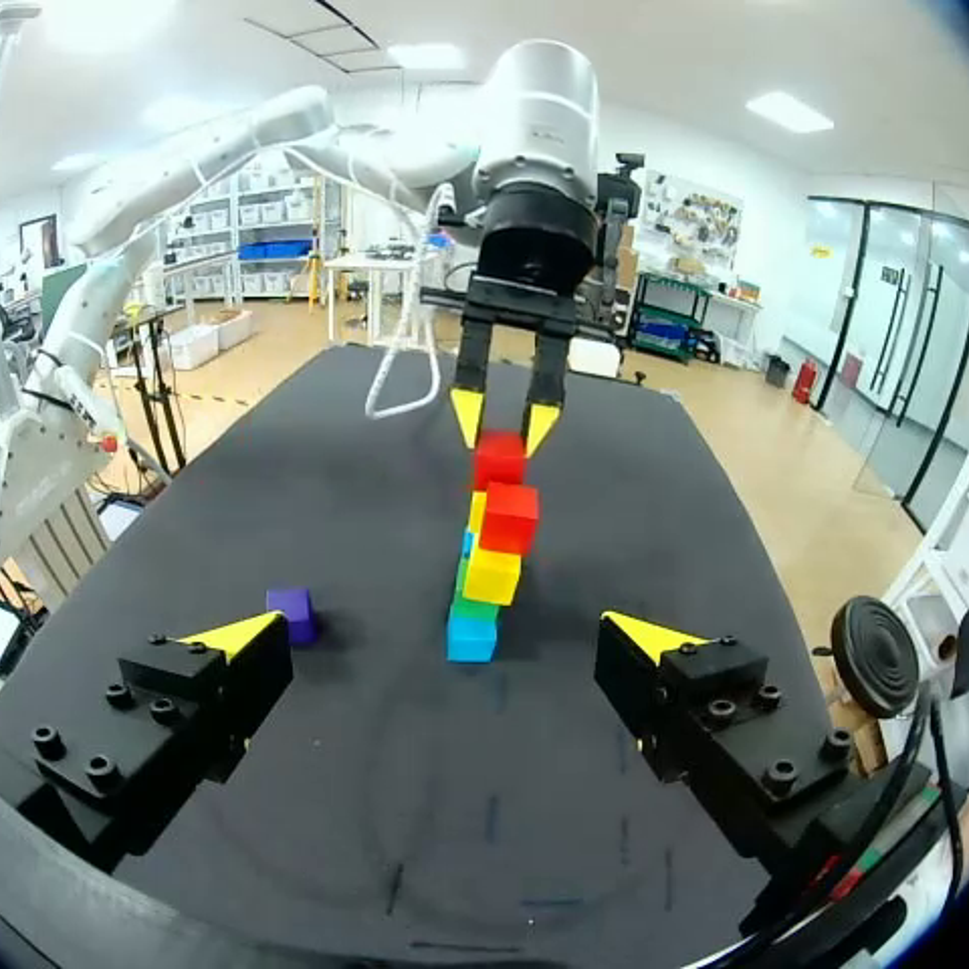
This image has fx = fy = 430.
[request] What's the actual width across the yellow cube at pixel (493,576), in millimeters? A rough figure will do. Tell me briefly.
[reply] About 31 millimetres, judging by the image.
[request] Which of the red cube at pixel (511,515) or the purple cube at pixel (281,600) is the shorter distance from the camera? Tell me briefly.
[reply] Looks like the red cube.
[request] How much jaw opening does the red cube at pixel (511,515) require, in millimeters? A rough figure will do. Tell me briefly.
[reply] Maybe 31 millimetres.
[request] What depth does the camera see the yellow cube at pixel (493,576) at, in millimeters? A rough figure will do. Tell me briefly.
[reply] That's 243 millimetres.
